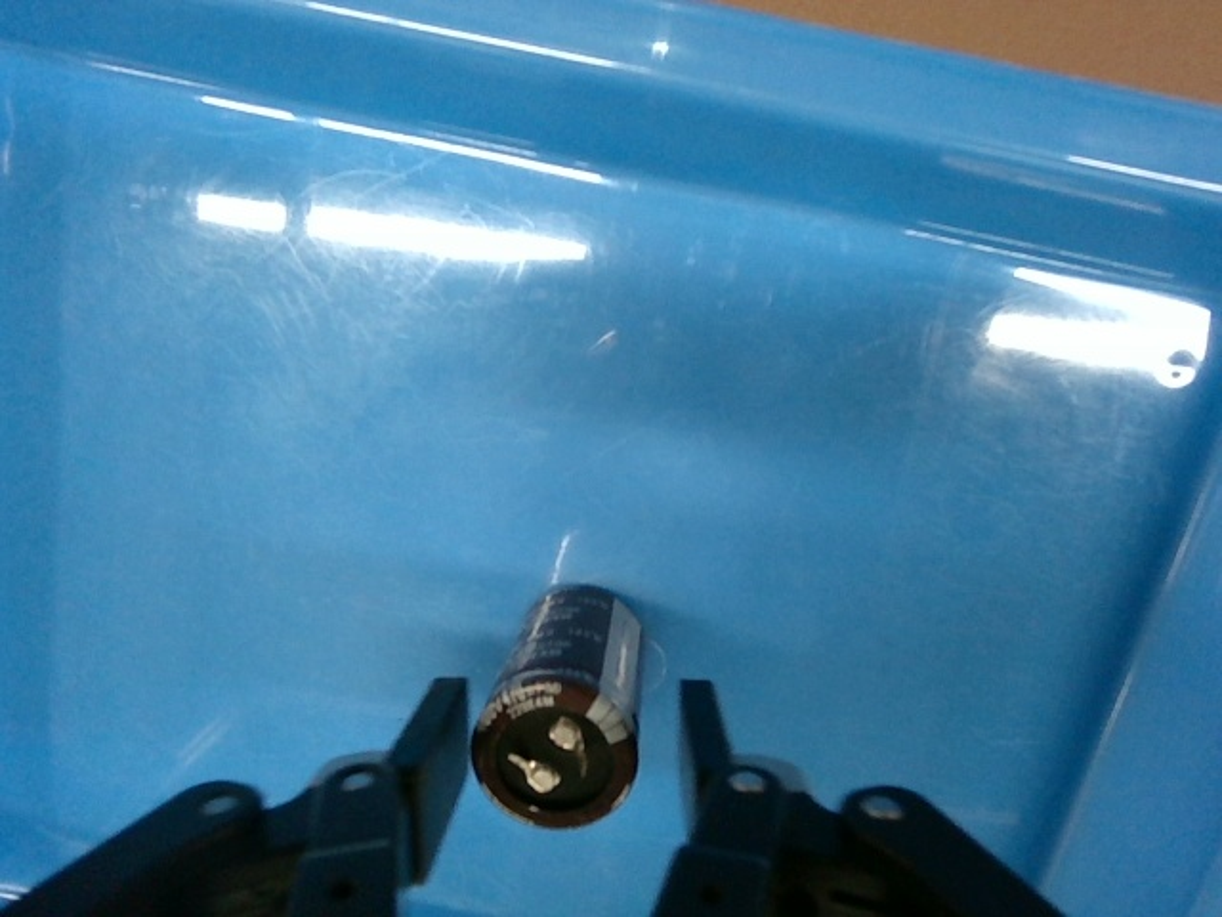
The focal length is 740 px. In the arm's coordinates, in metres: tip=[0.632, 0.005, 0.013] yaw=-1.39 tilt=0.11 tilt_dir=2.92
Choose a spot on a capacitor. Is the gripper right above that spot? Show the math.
Capacitor: at (554, 740)
Where the gripper would land: (570, 746)
Error right in the image: about 0.001 m
Error up in the image: about 0.020 m
Image right, in the arm's axes = (cos(yaw), sin(yaw)) = (cos(-1.39), sin(-1.39)) = (0.180, -0.984)
Image up, in the arm's axes = (-sin(yaw), cos(yaw)) = (0.984, 0.180)
Move = error right * image right + error up * image up = 0.001 * (0.180, -0.984) + 0.020 * (0.984, 0.180) = (0.020, 0.003) m
Goal = tip + move = (0.632, 0.005) + (0.020, 0.003) = (0.652, 0.008) m
Distance to move = sqrt(0.020^2 + 0.003^2) = 0.02022 m
Lined up (within 0.02 m)? 0.02022 >= 0.02, so no
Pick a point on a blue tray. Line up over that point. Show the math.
Blue tray: at (417, 314)
Where the gripper would land: (570, 746)
Error right in the image: about -0.033 m
Error up in the image: about 0.094 m
Image right, in the arm's axes = (cos(yaw), sin(yaw)) = (cos(-1.39), sin(-1.39)) = (0.180, -0.984)
Image up, in the arm's axes = (-sin(yaw), cos(yaw)) = (0.984, 0.180)
Move = error right * image right + error up * image up = -0.033 * (0.180, -0.984) + 0.094 * (0.984, 0.180) = (0.087, 0.049) m
Goal = tip + move = (0.632, 0.005) + (0.087, 0.049) = (0.719, 0.054) m
Distance to move = sqrt(0.087^2 + 0.049^2) = 0.100 m
Already lined up (within 0.02 m)? 0.100 >= 0.02, so no
